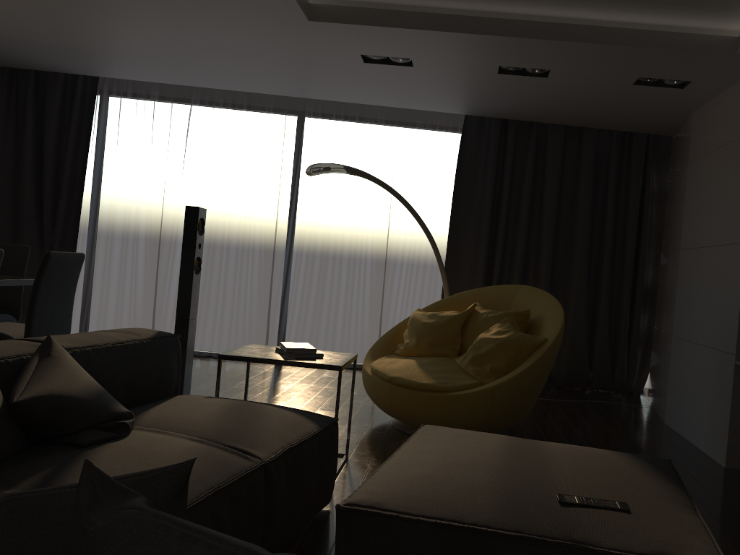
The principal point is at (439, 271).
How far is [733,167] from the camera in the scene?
4.21 metres

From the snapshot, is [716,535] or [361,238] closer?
[716,535]

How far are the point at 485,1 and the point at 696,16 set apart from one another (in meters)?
1.24

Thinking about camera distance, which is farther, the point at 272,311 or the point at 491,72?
the point at 272,311

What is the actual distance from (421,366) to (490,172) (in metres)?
2.48

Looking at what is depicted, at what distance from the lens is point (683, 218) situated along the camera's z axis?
16.7 ft

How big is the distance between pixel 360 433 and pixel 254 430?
1.73 meters

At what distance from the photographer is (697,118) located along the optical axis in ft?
16.3

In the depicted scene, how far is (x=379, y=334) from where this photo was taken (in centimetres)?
631

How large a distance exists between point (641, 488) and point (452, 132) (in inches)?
190

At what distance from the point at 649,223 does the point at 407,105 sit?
2.53m

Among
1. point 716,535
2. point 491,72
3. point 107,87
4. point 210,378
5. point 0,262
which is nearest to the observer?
point 716,535

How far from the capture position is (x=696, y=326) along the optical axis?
15.1 feet

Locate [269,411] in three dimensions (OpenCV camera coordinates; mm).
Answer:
(-687, 565, 2557)

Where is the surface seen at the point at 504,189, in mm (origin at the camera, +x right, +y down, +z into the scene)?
(612, -767, 5986)

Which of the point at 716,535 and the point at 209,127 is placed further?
the point at 209,127

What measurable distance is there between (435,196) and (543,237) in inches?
44.7

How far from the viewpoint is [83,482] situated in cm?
67

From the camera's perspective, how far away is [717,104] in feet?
15.0

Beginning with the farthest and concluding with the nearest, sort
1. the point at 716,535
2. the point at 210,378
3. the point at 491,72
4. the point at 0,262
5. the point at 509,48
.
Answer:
the point at 210,378, the point at 491,72, the point at 509,48, the point at 0,262, the point at 716,535

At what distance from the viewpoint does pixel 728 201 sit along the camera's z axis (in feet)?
13.9

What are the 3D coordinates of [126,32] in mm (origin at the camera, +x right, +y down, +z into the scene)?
(-2170, -1654, 4399)

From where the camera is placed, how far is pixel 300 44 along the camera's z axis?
432cm
